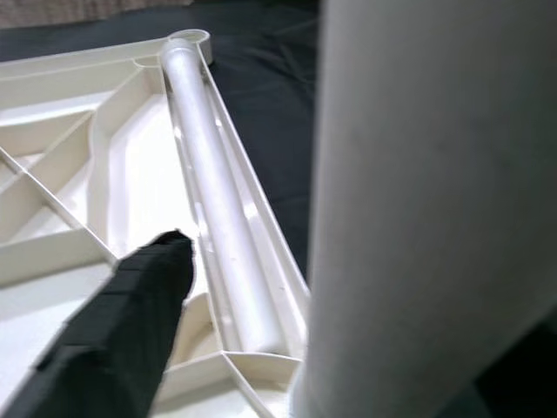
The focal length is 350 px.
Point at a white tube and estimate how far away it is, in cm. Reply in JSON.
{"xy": [256, 320], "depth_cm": 18.8}
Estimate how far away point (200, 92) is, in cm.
35.2
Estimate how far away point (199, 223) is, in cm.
24.0
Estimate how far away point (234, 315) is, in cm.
19.0
